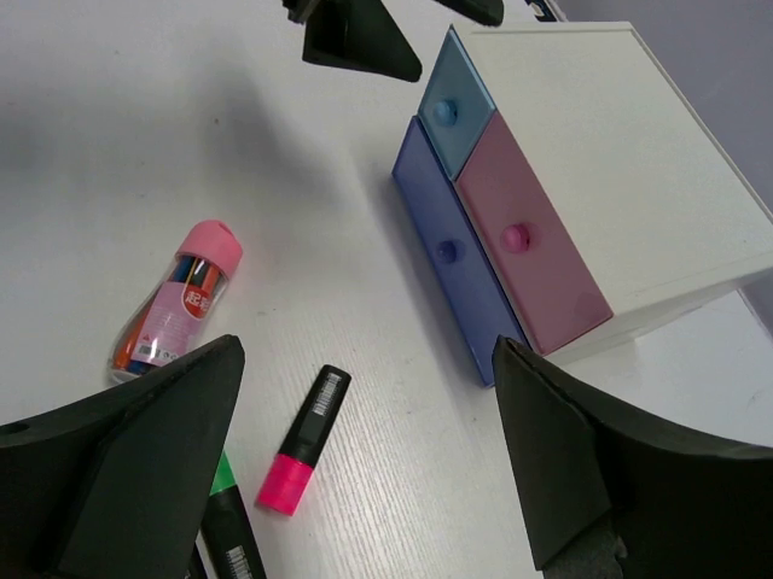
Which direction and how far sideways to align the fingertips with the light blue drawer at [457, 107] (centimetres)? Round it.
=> Right 6 cm
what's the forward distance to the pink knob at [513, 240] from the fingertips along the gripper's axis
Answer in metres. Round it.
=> Roughly 0.14 m
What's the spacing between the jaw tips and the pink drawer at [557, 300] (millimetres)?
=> Roughly 182 mm
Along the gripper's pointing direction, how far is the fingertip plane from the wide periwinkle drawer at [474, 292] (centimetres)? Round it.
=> Roughly 16 cm
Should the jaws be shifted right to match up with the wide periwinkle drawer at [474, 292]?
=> Yes
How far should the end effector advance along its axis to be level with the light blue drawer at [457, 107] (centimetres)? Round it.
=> Roughly 24 cm
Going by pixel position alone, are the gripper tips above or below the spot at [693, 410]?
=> Above
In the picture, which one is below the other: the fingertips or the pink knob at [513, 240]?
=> The fingertips
